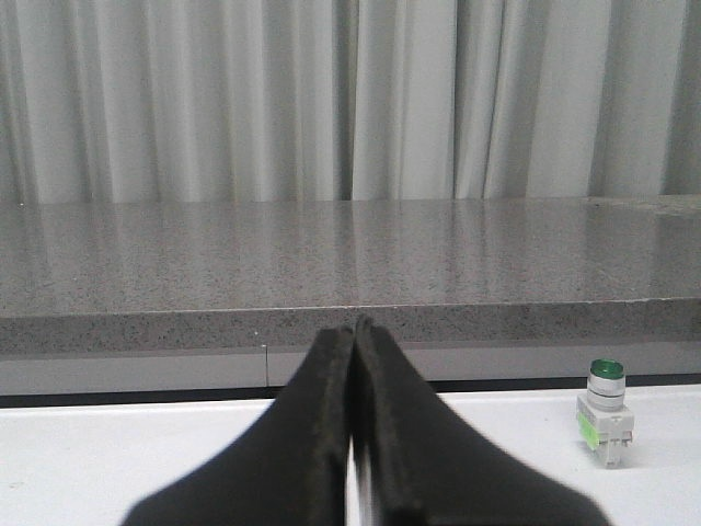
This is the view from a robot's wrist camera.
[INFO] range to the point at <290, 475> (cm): 6.5
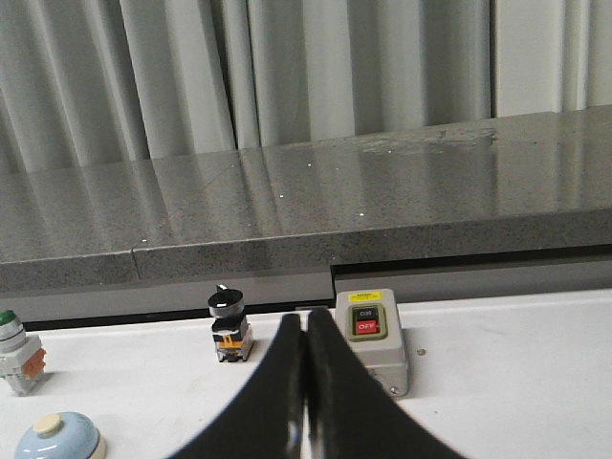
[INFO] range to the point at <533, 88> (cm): 102.6
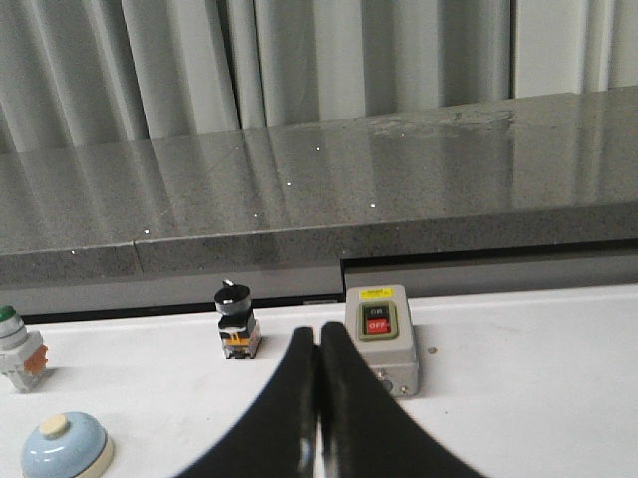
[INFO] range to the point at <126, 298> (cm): 57.7
